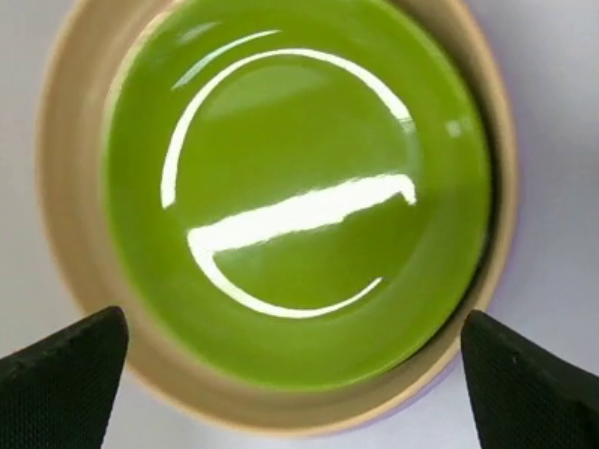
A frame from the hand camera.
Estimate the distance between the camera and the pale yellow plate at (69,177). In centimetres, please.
Maybe 25.6 cm.
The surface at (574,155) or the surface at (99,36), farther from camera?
the surface at (99,36)
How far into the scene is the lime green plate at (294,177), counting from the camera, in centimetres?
I'd say 22.0 cm.
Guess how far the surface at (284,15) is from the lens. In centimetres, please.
About 21.1 cm.
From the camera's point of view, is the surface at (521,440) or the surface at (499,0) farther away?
I think the surface at (499,0).
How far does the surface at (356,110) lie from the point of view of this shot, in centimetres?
It's about 20.7 cm away.
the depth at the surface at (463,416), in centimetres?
Around 22.7 cm.
